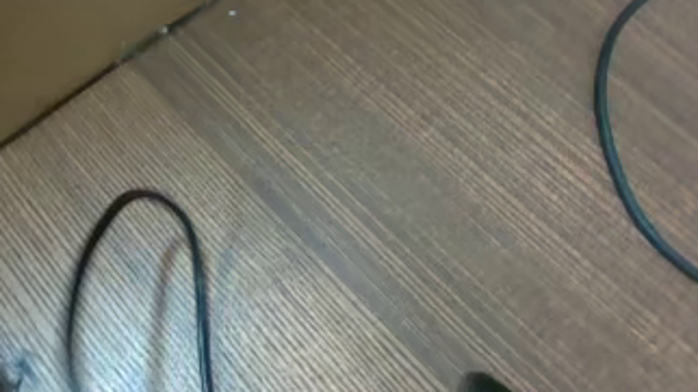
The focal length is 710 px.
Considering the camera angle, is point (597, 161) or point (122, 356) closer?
point (122, 356)

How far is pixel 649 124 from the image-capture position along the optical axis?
11.92 inches

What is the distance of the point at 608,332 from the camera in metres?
0.271

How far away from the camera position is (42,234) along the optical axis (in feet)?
0.804

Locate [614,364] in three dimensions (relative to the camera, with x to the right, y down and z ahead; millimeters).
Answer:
(92, 59, 267)

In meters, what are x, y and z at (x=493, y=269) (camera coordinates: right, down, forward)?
(0.052, 0.027, 0.271)

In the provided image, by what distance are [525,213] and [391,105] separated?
0.216ft

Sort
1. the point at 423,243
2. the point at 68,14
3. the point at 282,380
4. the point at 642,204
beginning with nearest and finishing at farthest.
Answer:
the point at 68,14 → the point at 282,380 → the point at 423,243 → the point at 642,204

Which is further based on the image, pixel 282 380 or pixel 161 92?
pixel 161 92

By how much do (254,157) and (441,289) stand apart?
8.4cm

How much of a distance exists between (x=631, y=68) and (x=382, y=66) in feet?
0.345

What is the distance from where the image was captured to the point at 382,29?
0.298 m

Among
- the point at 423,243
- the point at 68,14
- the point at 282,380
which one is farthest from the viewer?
the point at 423,243

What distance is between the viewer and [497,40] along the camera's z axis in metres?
0.305

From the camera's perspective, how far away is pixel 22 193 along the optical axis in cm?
24.9

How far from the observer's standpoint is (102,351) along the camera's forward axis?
0.774 feet

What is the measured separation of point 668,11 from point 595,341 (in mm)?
152

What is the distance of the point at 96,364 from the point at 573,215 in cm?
18.5

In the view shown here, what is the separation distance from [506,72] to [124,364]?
19.0 centimetres

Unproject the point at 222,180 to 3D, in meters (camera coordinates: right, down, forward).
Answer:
(-0.049, -0.006, 0.264)

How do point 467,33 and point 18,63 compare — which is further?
point 467,33

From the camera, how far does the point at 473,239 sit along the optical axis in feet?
0.898

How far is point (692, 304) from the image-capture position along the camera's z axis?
28.0 cm
